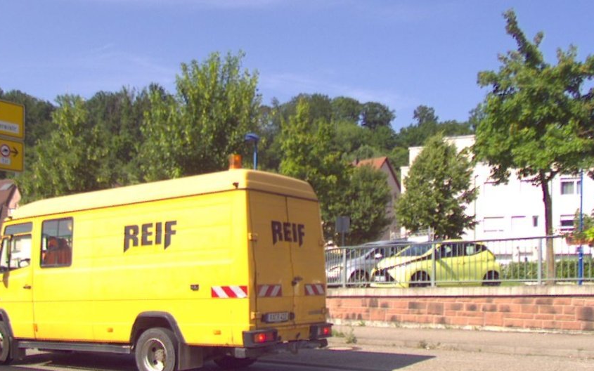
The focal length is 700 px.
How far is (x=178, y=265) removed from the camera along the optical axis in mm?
9165

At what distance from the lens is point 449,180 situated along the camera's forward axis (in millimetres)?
41100

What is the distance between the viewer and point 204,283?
8.85m

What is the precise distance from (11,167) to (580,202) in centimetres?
4671

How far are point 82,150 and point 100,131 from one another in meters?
1.57

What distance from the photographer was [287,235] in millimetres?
9408

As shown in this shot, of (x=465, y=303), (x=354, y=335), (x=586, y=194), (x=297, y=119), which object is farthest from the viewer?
(x=586, y=194)

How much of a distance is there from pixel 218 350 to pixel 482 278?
1070 cm

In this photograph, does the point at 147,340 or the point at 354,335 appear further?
the point at 354,335

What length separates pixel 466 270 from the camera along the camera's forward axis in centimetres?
1887

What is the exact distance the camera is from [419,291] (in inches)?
642

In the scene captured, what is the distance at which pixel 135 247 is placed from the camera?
963cm

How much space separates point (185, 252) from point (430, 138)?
3404cm

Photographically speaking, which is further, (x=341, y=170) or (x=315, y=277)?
(x=341, y=170)

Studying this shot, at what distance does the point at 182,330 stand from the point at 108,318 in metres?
1.45

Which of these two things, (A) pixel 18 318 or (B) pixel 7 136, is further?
(B) pixel 7 136

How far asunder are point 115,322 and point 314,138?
57.9 ft

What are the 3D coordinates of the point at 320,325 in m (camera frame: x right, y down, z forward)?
(0.32, 1.89, 9.69)

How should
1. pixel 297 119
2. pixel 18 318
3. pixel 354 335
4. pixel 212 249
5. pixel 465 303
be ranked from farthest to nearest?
pixel 297 119, pixel 465 303, pixel 354 335, pixel 18 318, pixel 212 249

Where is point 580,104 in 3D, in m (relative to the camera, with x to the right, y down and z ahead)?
(6.27, -1.70, 16.81)

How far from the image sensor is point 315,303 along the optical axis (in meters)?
9.80

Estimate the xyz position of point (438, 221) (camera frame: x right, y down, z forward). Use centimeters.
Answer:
(777, 203, 3996)

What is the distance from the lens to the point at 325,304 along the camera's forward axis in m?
10.0
